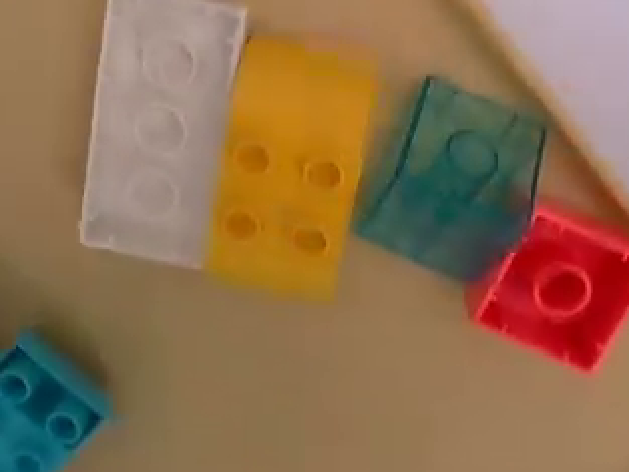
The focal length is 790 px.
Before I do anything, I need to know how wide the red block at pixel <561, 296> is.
About 3.1 centimetres across.
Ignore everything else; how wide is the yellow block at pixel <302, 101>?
My estimate is 3.1 centimetres.
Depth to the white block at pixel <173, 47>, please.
Approximately 18.2 centimetres.
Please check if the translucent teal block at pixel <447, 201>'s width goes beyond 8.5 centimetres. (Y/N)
N
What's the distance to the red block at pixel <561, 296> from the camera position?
18.3 centimetres.
